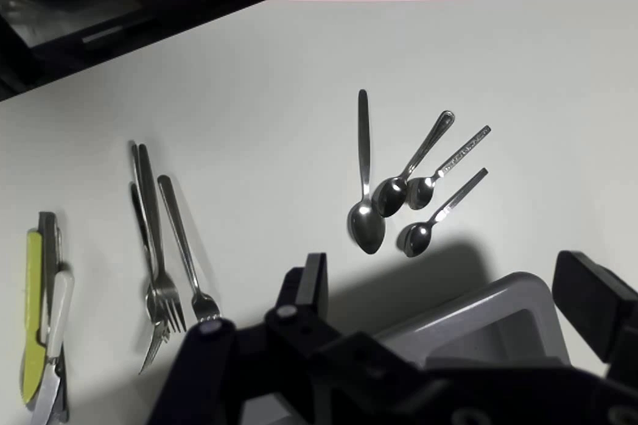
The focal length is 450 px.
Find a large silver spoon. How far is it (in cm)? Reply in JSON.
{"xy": [392, 189], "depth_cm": 45.7}
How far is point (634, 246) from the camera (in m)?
0.533
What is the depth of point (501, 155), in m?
0.484
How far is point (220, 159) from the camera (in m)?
0.437
